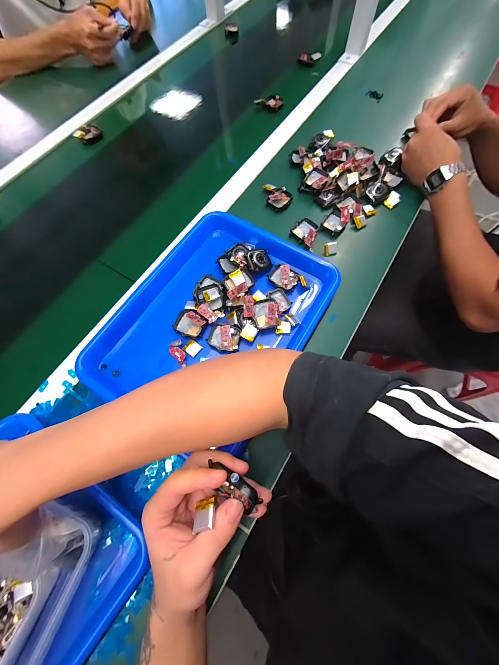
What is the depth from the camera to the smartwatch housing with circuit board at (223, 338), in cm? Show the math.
Opposite edges: (207, 338), (239, 338)
Physical size across the line of sight ≈ 4.6 cm
Size in the image = 239 − 207 = 32 px
Focal length ≈ 250 px
Distance from the camera = focal length × physical size ÷ size in the image = 250 × 4.6 ÷ 32 = 35.9 cm
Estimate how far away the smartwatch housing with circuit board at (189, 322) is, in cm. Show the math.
Opposite edges: (177, 317), (202, 330)
Physical size across the line of sight ≈ 4.1 cm
Size in the image = √((202 − 177)² + (330 − 317)²) = 28 px
Distance from the camera = focal length × physical size ÷ size in the image = 250 × 4.1 ÷ 28 = 36.6 cm
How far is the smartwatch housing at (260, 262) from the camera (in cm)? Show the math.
Opposite edges: (246, 260), (271, 260)
Physical size across the line of sight ≈ 3.8 cm
Size in the image = 271 − 246 = 25 px
Distance from the camera = focal length × physical size ÷ size in the image = 250 × 3.8 ÷ 25 = 38.0 cm
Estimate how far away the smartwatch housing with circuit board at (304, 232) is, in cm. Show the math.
Opposite edges: (290, 229), (311, 248)
Physical size across the line of sight ≈ 4.8 cm
Size in the image = √((311 − 290)² + (248 − 229)²) = 28 px
Distance from the camera = focal length × physical size ÷ size in the image = 250 × 4.8 ÷ 28 = 42.9 cm
